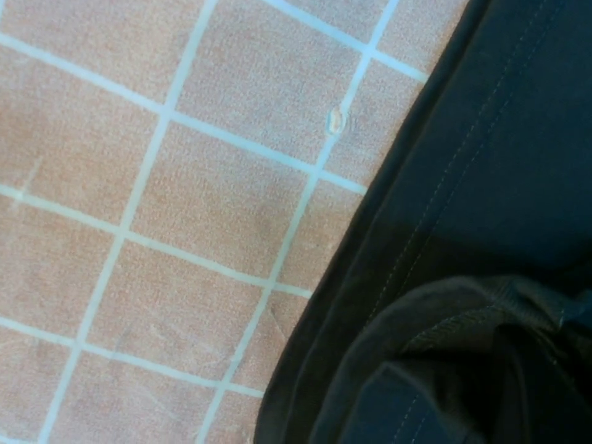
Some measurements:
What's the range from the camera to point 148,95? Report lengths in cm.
Its depth is about 15.7 cm.

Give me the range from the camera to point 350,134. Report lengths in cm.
The depth is 17.0 cm.

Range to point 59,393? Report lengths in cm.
Roughly 17.9 cm.

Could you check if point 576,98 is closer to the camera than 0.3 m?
Yes.

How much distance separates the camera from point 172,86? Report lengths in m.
It's roughly 0.157 m from the lens.

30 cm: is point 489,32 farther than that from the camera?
No.

